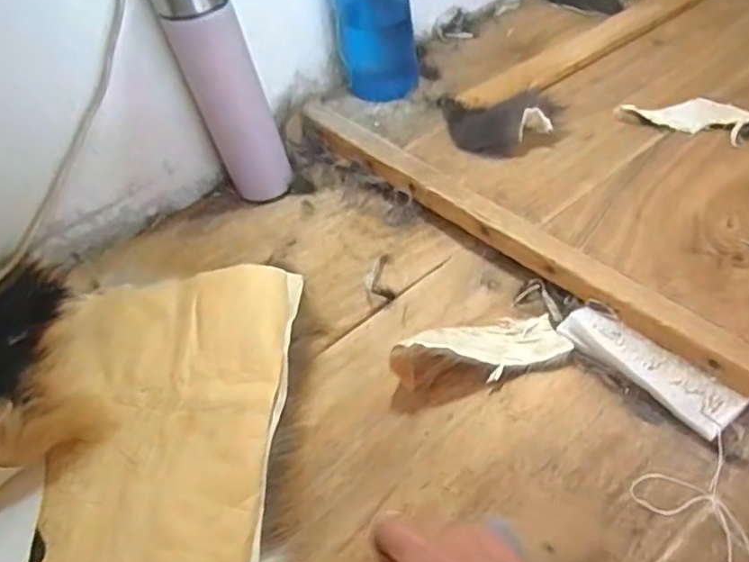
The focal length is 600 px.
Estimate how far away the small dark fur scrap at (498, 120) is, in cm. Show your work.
Edges: (444, 120), (560, 111)
True span ≈ 12.2 cm
Span in the image = √((560 - 444)² + (120 - 111)²) = 116 px
Distance from the camera = focal length · true span / span in the image = 600 · 12.2 / 116 = 63.1 cm
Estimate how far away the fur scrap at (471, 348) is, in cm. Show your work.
Edges: (390, 368), (572, 342)
True span ≈ 15.4 cm
Span in the image = √((572 - 390)² + (368 - 342)²) = 184 px
Distance from the camera = focal length · true span / span in the image = 600 · 15.4 / 184 = 50.2 cm
